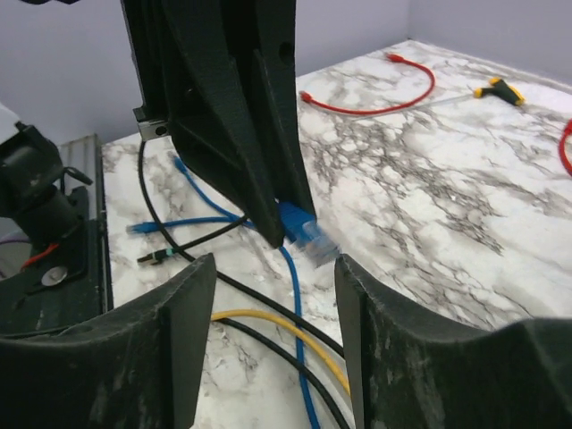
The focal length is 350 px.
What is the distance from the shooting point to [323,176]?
18.90 inches

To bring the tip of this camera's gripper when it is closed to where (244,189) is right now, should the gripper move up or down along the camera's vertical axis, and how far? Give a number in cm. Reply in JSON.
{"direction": "up", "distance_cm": 3.2}

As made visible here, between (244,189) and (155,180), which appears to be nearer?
(244,189)

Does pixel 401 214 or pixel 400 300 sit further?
pixel 401 214

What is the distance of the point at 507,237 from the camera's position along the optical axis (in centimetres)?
35.9

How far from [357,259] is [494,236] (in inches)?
5.68

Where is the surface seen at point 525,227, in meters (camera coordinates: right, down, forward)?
(0.249, 0.011, 0.363)

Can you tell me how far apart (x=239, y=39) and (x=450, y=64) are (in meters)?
0.661

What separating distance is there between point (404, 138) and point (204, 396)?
424mm

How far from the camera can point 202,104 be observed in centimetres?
17.1

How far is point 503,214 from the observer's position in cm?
38.1

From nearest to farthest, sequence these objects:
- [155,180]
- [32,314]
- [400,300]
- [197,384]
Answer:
[400,300]
[197,384]
[32,314]
[155,180]

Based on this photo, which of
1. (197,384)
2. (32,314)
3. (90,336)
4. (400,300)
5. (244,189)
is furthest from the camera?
(32,314)

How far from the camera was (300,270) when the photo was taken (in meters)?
0.371

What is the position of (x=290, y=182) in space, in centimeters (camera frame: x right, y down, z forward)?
(0.1, -1.5, 15.5)

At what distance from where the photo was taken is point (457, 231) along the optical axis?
374mm

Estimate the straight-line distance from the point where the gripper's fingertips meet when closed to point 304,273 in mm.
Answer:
222

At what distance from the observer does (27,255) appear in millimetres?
454

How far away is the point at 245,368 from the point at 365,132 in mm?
388

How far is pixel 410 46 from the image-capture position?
772mm

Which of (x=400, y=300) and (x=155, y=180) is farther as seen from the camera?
(x=155, y=180)

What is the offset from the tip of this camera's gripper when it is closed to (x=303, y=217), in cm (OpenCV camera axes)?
(1.2, -1.9, 0.1)

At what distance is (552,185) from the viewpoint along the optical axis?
1.314ft

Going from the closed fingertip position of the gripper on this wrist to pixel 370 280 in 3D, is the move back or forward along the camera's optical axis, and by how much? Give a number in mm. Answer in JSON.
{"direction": "back", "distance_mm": 39}

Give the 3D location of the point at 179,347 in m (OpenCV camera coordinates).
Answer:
(-0.031, 0.037, 0.099)

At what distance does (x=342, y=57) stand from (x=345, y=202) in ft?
1.683

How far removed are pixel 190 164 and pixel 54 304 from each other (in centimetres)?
31.9
